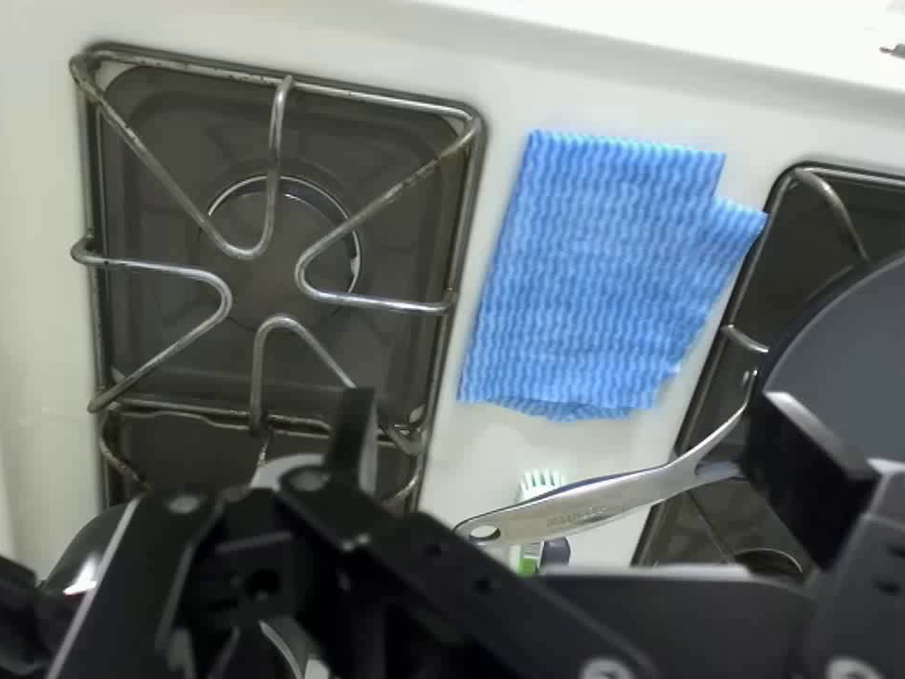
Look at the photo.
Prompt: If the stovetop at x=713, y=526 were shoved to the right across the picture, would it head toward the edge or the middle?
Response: The edge.

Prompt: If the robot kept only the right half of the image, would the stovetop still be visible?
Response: Yes.

